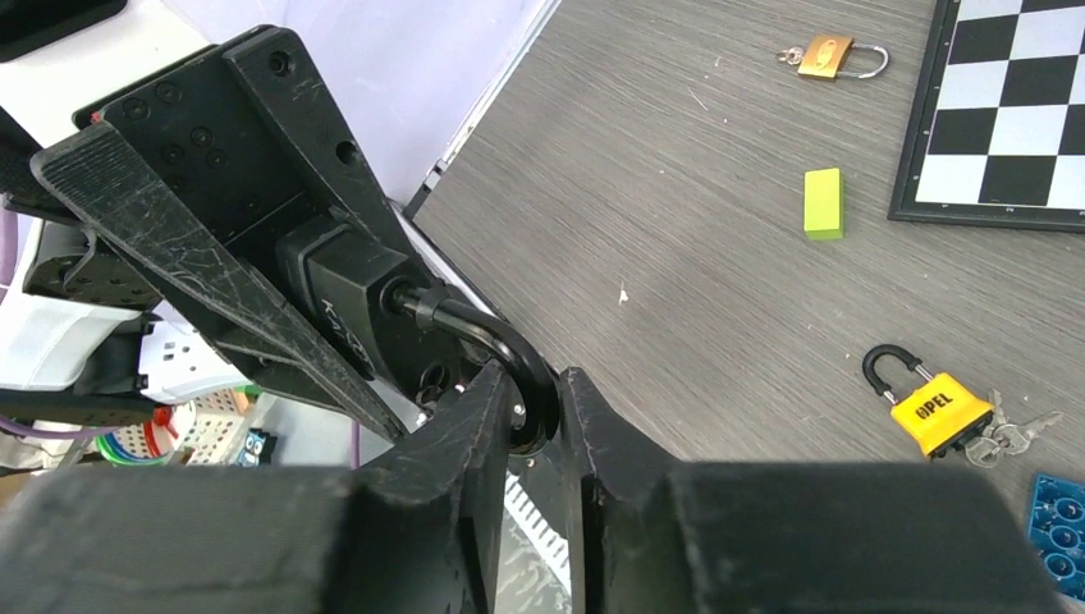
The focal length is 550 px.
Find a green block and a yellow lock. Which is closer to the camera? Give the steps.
Green block: at (824, 204), depth ~ 42.5 cm
Yellow lock: at (941, 409), depth ~ 35.2 cm
Compare the depths: 35.2 < 42.5
Closer to the camera: yellow lock
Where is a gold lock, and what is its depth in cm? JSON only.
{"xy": [833, 54], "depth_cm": 45.7}
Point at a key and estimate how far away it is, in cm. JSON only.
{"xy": [1017, 434], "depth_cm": 34.7}
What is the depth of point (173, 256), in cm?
15.7
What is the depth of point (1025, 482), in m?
0.341
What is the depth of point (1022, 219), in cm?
35.8
